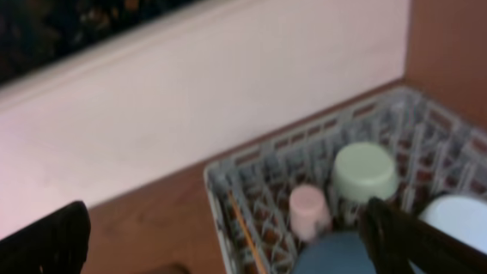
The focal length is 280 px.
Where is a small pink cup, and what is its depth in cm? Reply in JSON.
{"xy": [310, 214], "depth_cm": 45.9}
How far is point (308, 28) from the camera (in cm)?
62.3
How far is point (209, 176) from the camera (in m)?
0.613
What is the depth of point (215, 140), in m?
0.750
